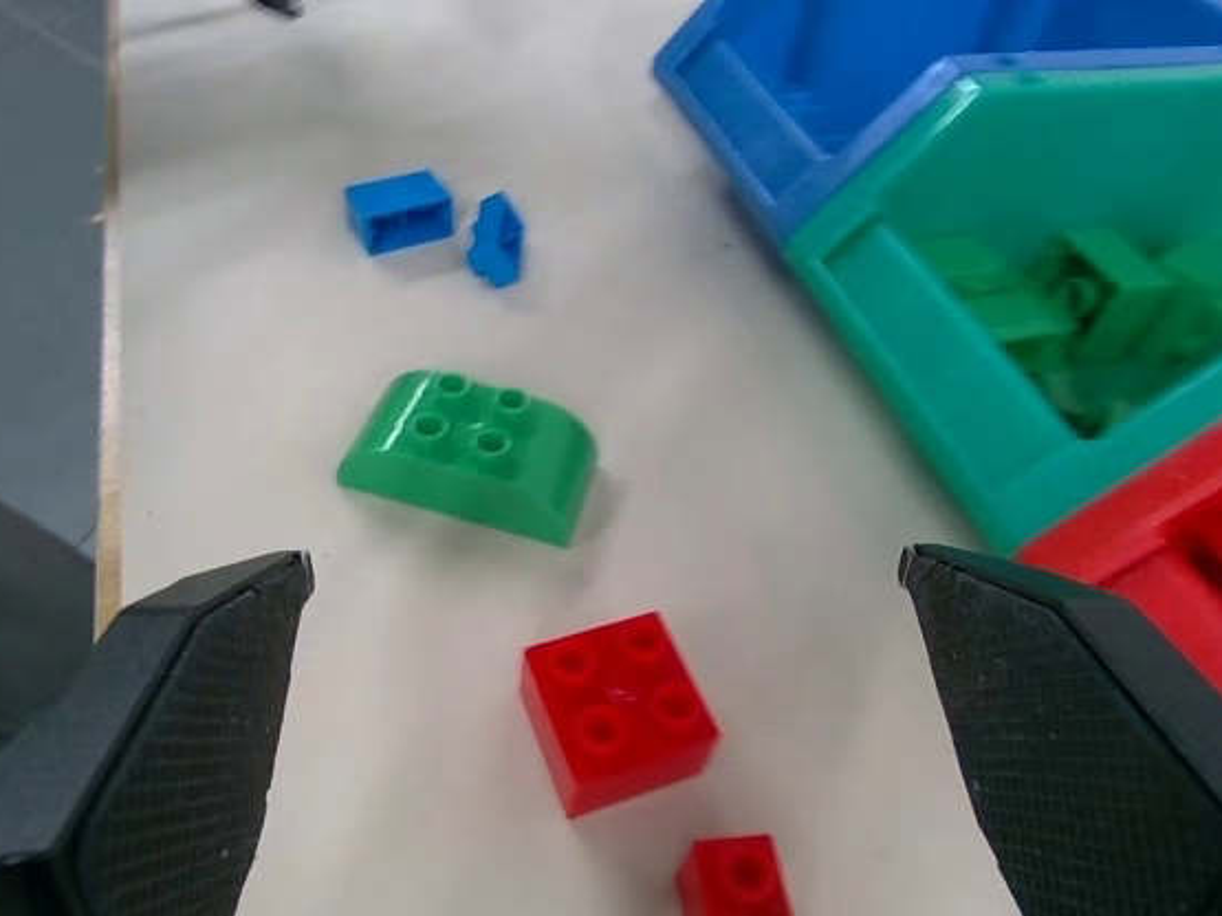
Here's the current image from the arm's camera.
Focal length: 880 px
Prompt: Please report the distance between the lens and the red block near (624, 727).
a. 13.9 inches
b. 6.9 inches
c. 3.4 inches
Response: b

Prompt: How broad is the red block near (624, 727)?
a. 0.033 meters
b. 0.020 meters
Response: a

